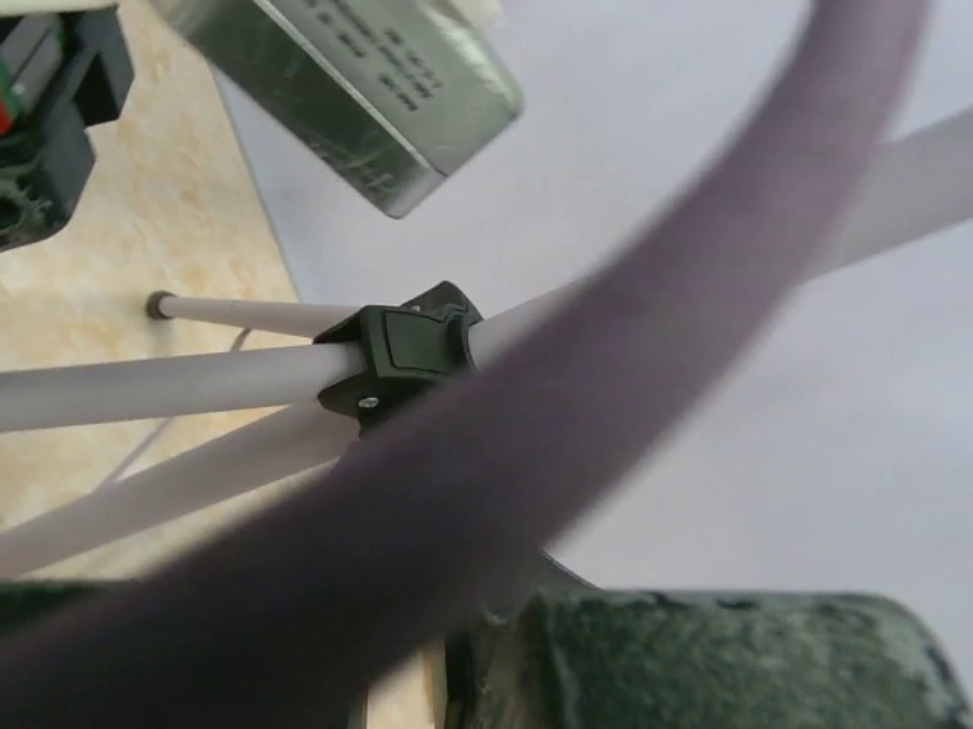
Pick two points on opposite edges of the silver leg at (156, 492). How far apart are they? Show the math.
Physical span: about 1.8 cm
Endpoints: (148, 470), (166, 520)
Span in pixels = sqrt((166 - 148)^2 + (520 - 470)^2) = 53 px
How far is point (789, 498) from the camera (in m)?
0.470
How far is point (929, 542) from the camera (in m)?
0.437
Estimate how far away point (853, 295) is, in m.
0.447
